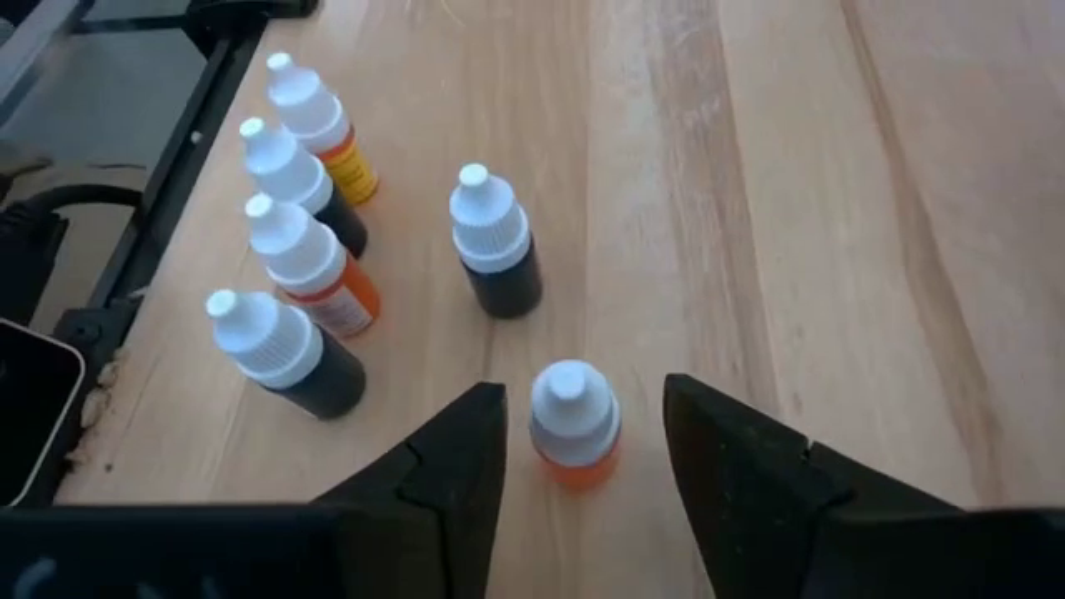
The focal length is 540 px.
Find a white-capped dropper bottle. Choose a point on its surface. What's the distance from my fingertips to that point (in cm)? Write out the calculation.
Where the fingertips would meet: pixel (587, 394), depth ≈ 10.9 cm
White-capped dropper bottle: pixel (308, 107), depth ≈ 14.3 cm
Forward = object depth − fingertip depth = 14.3 − 10.9 = 3.4 cm
Right of the fingertips ≈ -7.1 cm
Down from the fingertips ≈ -7.0 cm
Distance = √(forward² + right² + down²) = √(3.4² + (-7.1)² + (-7.0)²) = 10.5 cm
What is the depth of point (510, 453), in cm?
13.2
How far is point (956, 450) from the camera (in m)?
0.120
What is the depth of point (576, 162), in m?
0.172
